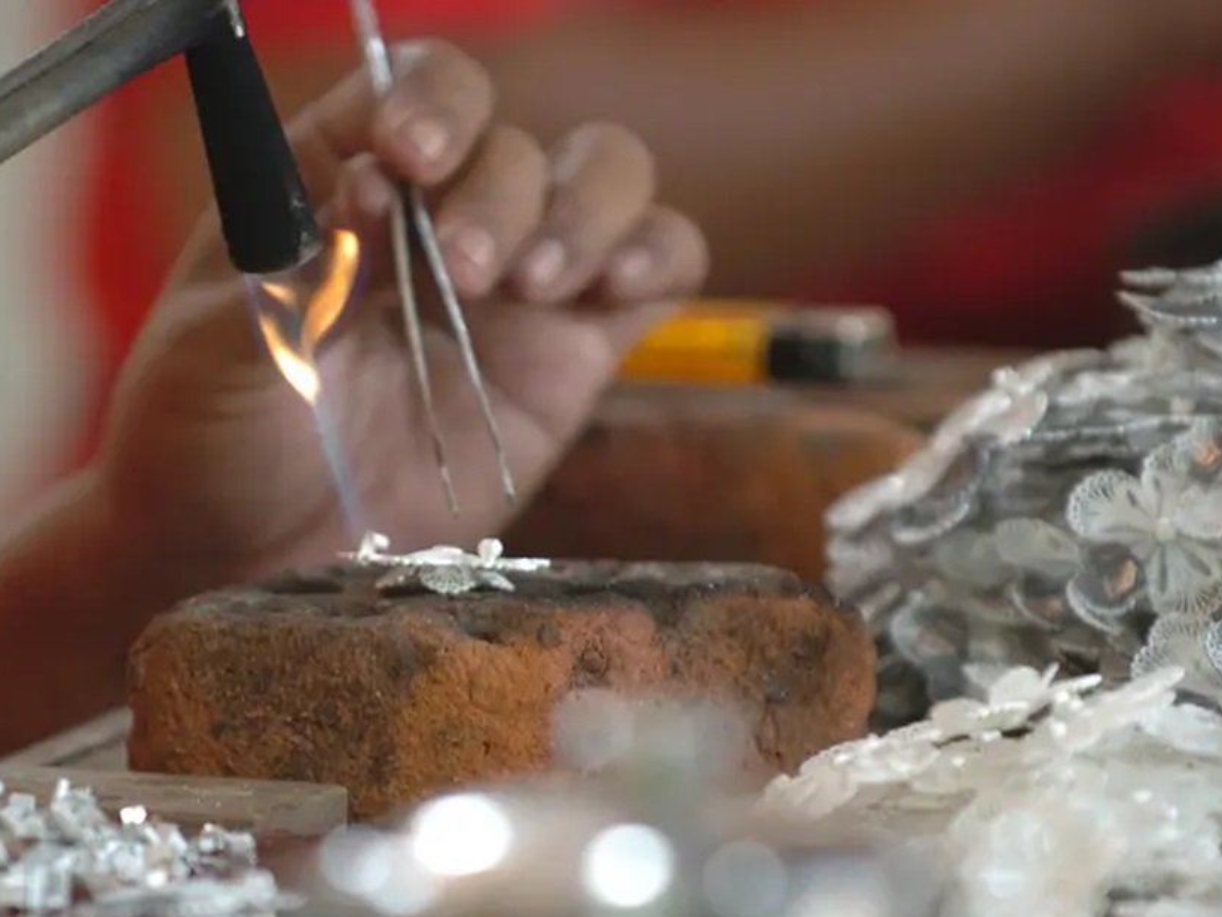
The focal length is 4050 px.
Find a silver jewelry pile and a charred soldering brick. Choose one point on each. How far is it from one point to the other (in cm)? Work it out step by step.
Silver jewelry pile: pixel (1078, 815), depth ≈ 71.7 cm
Charred soldering brick: pixel (479, 671), depth ≈ 78.0 cm
Gap across the image ≈ 10.8 cm
Depth gap = 78.0 - 71.7 = 6.3 cm
Straight-line distance = √(gap across the image² + depth gap²) = √(10.8² + 6.3²) = 12.5 cm
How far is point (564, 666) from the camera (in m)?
0.79
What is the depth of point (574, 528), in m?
1.11
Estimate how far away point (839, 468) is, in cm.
104.9
